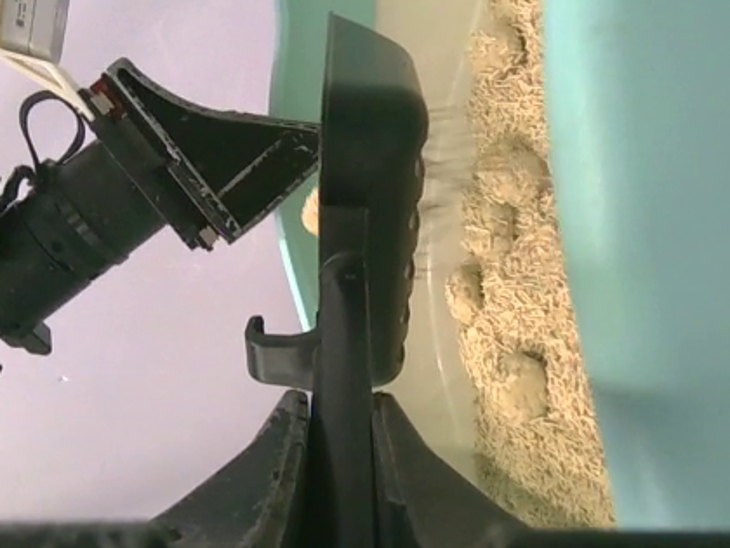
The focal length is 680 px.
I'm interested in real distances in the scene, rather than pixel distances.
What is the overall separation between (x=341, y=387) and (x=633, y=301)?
0.057m

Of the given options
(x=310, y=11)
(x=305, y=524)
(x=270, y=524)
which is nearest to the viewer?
(x=270, y=524)

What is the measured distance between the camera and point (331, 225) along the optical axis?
0.551ft

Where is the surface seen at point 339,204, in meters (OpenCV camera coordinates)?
(-0.006, -0.017, 0.169)

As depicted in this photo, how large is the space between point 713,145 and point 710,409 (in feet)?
0.160

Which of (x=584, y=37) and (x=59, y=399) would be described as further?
(x=59, y=399)

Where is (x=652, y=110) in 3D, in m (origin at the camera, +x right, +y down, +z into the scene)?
(0.051, -0.029, 0.122)

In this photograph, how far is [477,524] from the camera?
76 millimetres

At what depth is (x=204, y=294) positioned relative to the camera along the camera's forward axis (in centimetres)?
80.5

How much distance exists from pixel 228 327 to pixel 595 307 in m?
0.722

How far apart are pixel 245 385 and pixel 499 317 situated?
1.693 feet

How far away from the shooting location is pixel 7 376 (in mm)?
740

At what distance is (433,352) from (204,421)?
47.8cm

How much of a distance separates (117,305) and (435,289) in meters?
0.475

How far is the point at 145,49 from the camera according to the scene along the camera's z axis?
0.751 m

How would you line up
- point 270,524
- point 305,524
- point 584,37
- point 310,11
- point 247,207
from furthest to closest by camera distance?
point 310,11 > point 247,207 > point 584,37 > point 305,524 > point 270,524

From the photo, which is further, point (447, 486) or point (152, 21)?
point (152, 21)

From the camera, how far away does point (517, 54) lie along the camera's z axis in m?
0.383

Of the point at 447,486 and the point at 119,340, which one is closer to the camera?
the point at 447,486

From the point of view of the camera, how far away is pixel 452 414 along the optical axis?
1.432 feet

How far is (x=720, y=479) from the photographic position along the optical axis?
0.427 ft

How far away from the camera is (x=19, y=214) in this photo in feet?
1.046

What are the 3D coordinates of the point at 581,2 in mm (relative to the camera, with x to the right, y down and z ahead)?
(38, -48, 123)
